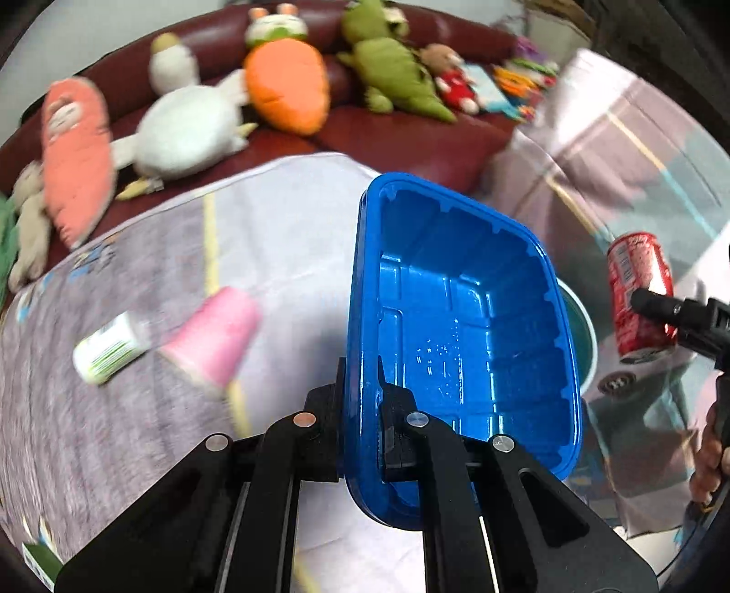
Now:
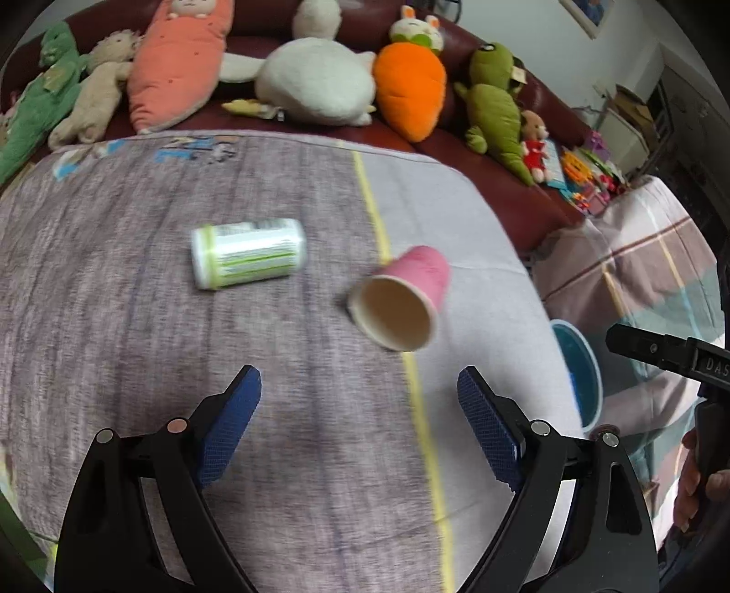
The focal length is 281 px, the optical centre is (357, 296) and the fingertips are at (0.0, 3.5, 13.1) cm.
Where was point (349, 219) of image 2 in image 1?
[190, 276]
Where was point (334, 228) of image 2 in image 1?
[176, 293]
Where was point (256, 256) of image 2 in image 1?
[106, 354]
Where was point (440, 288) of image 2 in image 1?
[225, 335]
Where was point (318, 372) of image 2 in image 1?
[166, 429]
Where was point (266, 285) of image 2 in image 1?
[134, 365]
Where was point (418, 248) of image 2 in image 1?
[217, 295]
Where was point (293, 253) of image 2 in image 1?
[126, 341]
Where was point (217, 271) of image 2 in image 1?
[93, 371]
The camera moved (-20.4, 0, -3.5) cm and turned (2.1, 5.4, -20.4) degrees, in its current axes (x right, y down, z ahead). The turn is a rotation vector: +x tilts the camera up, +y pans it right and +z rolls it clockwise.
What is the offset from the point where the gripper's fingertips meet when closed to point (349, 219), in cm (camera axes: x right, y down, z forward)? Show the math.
In image 1: (190, 276)
Lens distortion: too large to triangulate
Depth by eye: about 31.6 cm
Right of the camera: about -0.9 cm
Down from the camera: about -8.9 cm
Offset = (right, down, depth) - fingertips = (-0.9, -8.9, 31.6) - (0.0, 3.5, 13.1) = (-0.9, -12.4, 18.5) cm
Is that point where the fingertips would close? no
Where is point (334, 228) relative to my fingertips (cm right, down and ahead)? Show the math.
In image 1: (176, 293)
Lens distortion: too large to triangulate
Depth by eye: about 29.8 cm
Right of the camera = (x - centre x) * depth / focal length = (334 - 357) * 29.8 / 281 = -2.4 cm
Down from the camera = (y - centre y) * depth / focal length = (228 - 296) * 29.8 / 281 = -7.2 cm
Offset = (right, down, depth) - fingertips = (-2.4, -7.2, 29.8) - (0.0, 3.5, 13.1) = (-2.4, -10.7, 16.7) cm
Is that point where the fingertips would close? no
